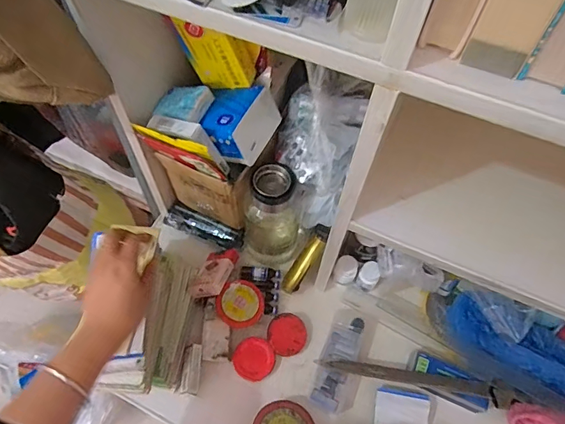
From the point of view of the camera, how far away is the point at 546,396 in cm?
56.9

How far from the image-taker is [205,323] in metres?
0.627

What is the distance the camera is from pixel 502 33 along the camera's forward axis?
0.270 meters

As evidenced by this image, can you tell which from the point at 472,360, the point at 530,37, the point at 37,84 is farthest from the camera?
the point at 472,360

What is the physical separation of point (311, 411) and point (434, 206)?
1.129 feet

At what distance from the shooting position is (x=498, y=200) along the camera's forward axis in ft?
1.865

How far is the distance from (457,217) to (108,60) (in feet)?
1.632

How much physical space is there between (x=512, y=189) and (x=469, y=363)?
0.886ft

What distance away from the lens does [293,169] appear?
57.5 cm

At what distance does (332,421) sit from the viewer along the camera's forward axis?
59.8 cm

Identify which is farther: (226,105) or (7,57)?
(226,105)

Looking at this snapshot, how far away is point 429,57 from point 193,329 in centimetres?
51.6

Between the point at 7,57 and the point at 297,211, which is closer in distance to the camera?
the point at 7,57

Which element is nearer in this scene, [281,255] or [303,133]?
[303,133]

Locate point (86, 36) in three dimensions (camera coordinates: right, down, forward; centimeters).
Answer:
(-20.0, -17.9, 41.8)

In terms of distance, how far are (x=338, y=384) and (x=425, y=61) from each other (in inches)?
18.65

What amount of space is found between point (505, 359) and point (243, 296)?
39.2 centimetres

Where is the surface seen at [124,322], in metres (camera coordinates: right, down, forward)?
(-0.172, 0.120, 0.446)

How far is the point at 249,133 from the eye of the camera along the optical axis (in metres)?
0.542

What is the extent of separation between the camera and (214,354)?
2.005 ft

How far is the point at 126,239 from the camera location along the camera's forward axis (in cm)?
49.2

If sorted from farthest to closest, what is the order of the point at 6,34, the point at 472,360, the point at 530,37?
the point at 472,360, the point at 6,34, the point at 530,37

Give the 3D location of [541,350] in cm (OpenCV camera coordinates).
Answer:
(36.1, 19.4, 58.6)
